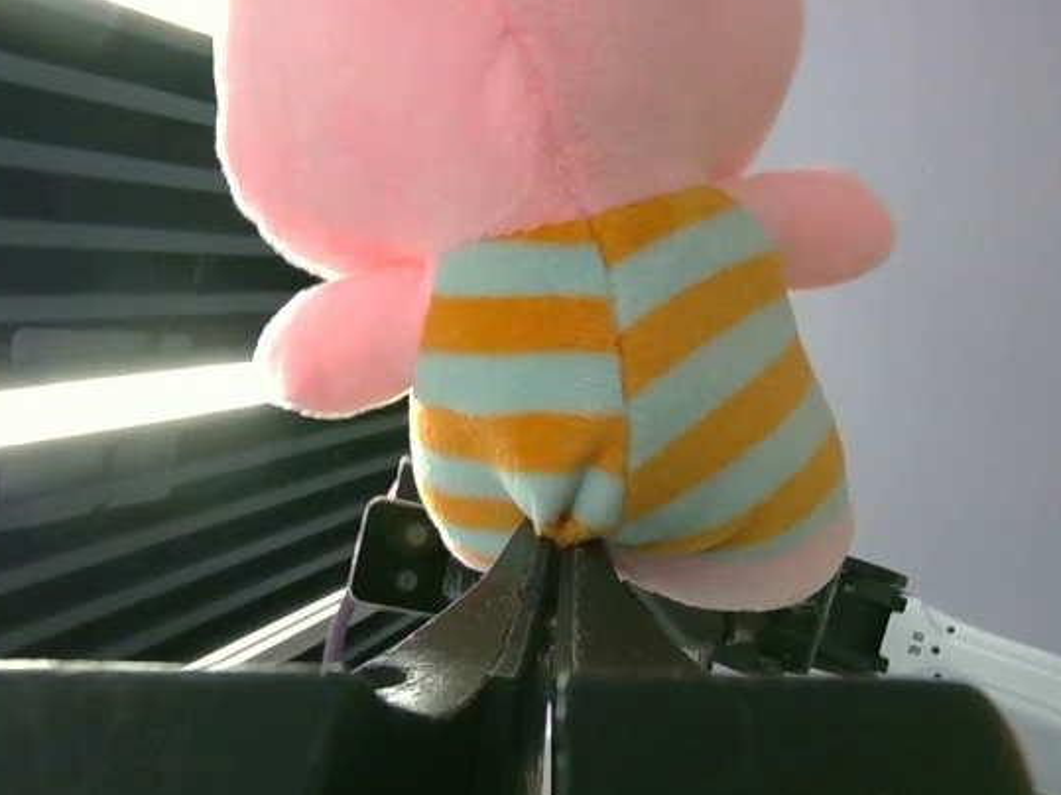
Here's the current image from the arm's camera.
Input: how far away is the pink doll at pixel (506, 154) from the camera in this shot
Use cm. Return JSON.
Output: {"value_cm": 13.2}
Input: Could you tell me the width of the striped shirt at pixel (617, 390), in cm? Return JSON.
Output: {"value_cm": 7.5}
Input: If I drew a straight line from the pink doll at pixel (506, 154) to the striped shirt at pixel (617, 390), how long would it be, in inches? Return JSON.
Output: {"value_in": 1.8}
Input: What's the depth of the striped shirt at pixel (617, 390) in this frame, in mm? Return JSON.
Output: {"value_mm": 125}
